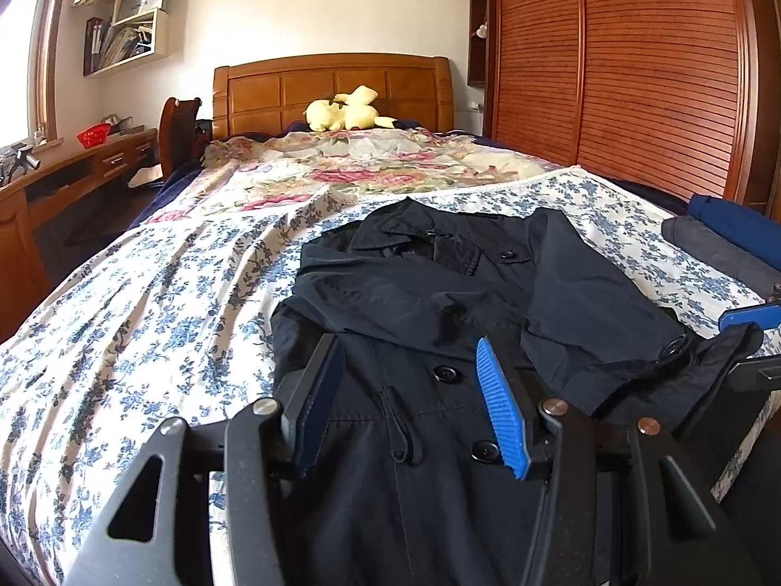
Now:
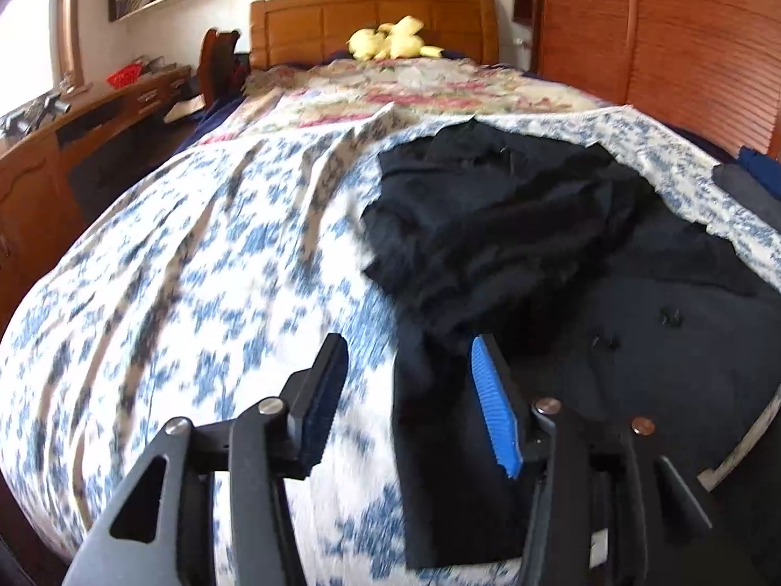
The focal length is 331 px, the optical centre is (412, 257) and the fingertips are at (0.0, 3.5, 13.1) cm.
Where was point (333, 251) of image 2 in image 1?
[240, 352]
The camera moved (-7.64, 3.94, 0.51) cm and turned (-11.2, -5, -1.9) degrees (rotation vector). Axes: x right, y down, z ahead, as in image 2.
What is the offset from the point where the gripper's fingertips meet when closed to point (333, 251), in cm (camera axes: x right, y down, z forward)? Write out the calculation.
Match in image 1: (240, 352)
Lens distortion: too large to triangulate
Estimated depth ≈ 33.5 cm
Right of the camera ≈ -8.2 cm
Down from the camera ≈ -0.7 cm
From the fingertips = (right, down, depth) − fingertips = (-8.2, -0.7, 33.5) − (0.0, 3.5, 13.1) = (-8.2, -4.2, 20.4) cm
Between the fingers? no
